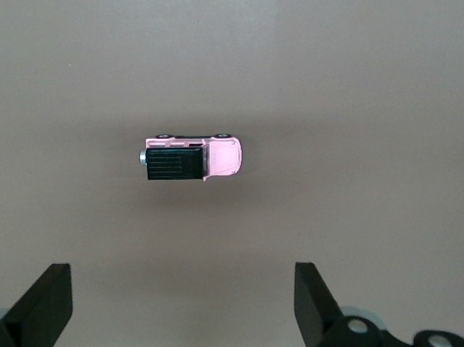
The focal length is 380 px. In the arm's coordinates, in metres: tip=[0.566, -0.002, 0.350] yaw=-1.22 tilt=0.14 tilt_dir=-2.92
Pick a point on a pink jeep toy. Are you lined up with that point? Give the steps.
Pink jeep toy: at (170, 157)
Going straight down, the gripper lands at: (204, 114)
Error right in the image ≈ -0.041 m
Error up in the image ≈ -0.043 m
Image right, in the arm's axes = (cos(yaw), sin(yaw)) = (cos(-1.22), sin(-1.22)) = (0.344, -0.939)
Image up, in the arm's axes = (-sin(yaw), cos(yaw)) = (0.939, 0.344)
Move = error right × image right + error up × image up = -0.041 × (0.344, -0.939) + (-0.043) × (0.939, 0.344) = (-0.054, 0.024) m
Target = tip + move = (0.566, -0.002) + (-0.054, 0.024) = (0.512, 0.022) m
Length of the move = √((-0.054)² + 0.024²) = 0.059 m
Lined up (within 0.02 m)? 0.059 ≥ 0.02, so no
